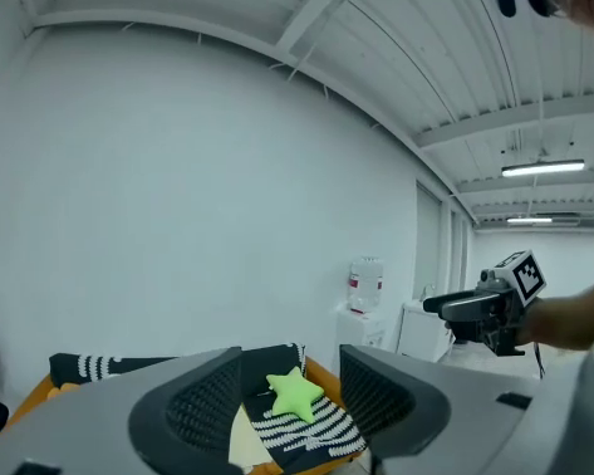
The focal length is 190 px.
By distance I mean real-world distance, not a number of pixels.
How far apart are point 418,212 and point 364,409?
120.85 inches

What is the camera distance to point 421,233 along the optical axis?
8.391 feet

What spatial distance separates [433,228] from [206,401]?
3.702 m

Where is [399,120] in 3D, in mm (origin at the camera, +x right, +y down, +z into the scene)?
(1174, -1359, 1864)

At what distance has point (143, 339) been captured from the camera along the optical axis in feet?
2.513

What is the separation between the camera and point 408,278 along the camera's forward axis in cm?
205.7

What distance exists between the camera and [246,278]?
1.102 meters

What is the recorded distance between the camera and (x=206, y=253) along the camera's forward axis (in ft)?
3.263

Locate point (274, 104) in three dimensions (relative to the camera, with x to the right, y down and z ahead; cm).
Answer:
(-16.2, -99.5, 127.0)

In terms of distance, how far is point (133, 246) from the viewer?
796mm

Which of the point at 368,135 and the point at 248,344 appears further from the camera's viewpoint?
the point at 368,135

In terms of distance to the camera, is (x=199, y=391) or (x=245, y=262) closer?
(x=199, y=391)

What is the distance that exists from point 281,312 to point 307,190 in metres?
0.875

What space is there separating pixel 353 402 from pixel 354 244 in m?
1.584

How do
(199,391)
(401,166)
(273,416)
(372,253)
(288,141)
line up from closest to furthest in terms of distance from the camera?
(199,391) → (273,416) → (288,141) → (372,253) → (401,166)

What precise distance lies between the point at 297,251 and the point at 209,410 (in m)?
1.228

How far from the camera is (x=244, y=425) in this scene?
59.5 centimetres

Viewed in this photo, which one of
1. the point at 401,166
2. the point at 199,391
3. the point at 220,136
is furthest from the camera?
the point at 401,166

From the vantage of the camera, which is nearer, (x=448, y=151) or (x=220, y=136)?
(x=220, y=136)

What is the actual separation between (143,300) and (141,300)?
14 millimetres

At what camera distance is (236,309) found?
105.5 cm

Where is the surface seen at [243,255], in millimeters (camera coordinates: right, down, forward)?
(-322, 107, 1100)

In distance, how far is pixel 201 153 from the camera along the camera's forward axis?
1.005 metres
